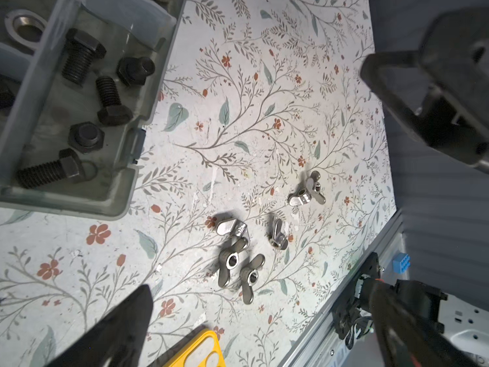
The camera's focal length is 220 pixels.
Reading the image from left to right, which do you come to first, the black bolts at (83, 60) or the loose wing nuts at (225, 264)? Answer: The black bolts
If you kept only the pixel columns with index above width / 2, would the black bolts at (83, 60) still be visible? Answer: No
